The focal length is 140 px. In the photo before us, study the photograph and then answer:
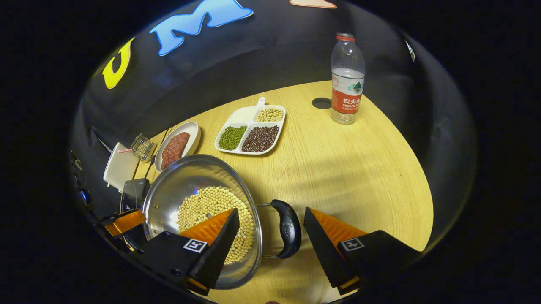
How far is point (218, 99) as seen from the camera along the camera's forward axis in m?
0.435

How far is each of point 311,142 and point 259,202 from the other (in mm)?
154

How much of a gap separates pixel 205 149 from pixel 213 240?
0.975 feet

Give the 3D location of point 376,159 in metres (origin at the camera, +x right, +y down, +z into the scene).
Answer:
(0.188, 0.009, 0.189)

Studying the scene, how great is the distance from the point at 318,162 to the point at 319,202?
0.078 metres

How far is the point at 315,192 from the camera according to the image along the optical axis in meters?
0.192

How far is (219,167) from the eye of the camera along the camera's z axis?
0.200 meters

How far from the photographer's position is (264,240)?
16.8cm

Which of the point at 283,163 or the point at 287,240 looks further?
the point at 283,163

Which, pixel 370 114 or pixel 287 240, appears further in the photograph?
pixel 370 114

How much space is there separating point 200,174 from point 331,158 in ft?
0.793

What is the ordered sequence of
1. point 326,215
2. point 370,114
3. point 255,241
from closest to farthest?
1. point 326,215
2. point 255,241
3. point 370,114

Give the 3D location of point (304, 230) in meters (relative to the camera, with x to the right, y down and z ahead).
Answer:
(0.047, 0.121, 0.161)

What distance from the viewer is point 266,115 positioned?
313 millimetres

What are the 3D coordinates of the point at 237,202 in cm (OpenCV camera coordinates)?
(-5.7, 8.9, 21.0)

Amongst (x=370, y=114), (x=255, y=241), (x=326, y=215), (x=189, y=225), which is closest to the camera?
(x=326, y=215)

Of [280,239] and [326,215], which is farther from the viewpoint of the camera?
[280,239]

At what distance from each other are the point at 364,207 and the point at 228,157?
0.282m

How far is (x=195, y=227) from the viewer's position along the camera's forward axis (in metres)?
0.090

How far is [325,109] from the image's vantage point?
0.959ft

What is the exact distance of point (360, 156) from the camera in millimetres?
202

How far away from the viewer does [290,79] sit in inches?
15.26

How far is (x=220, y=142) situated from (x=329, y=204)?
0.270 m
